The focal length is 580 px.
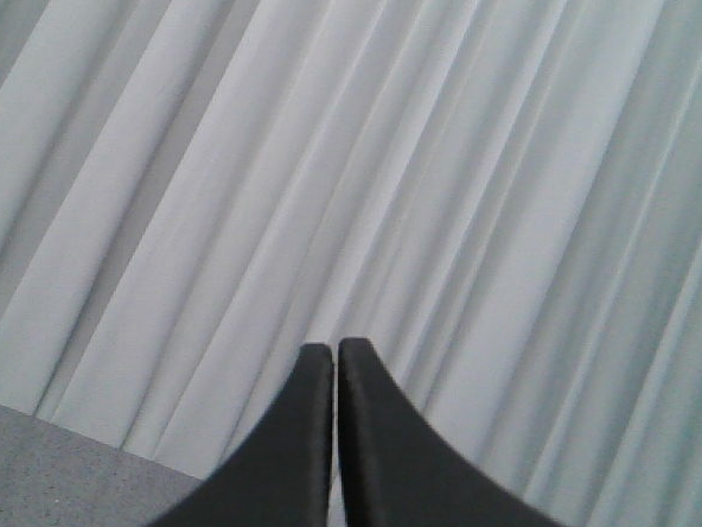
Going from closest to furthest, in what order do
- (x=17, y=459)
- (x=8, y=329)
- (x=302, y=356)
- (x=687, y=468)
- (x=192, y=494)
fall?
(x=192, y=494)
(x=302, y=356)
(x=17, y=459)
(x=8, y=329)
(x=687, y=468)

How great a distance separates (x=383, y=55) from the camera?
2.733ft

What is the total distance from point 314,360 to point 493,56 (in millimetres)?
852

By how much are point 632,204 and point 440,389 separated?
412 millimetres

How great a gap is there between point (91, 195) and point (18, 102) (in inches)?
5.90

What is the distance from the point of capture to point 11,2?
2.494 ft

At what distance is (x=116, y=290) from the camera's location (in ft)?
2.535

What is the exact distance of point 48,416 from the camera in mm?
780

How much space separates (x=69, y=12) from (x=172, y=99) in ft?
0.563

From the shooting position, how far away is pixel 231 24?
80.2cm

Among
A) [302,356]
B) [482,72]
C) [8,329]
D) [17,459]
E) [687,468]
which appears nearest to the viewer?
[302,356]

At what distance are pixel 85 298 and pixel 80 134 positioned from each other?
21.8 cm

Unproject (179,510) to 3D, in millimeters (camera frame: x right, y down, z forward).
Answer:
(-18, 27, 65)

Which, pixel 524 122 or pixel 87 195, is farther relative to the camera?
pixel 524 122

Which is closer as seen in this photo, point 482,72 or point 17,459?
point 17,459

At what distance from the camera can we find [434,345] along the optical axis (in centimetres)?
88.5

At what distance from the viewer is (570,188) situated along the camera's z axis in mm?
902

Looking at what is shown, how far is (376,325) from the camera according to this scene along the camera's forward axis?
0.869m

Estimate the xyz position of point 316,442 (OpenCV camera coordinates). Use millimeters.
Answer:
(-5, 24, 81)

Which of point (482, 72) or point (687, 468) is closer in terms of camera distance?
point (482, 72)

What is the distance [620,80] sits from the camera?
898 mm

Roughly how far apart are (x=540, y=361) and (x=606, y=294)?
0.143 m

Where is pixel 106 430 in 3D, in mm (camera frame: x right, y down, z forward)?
(-326, 222, 794)
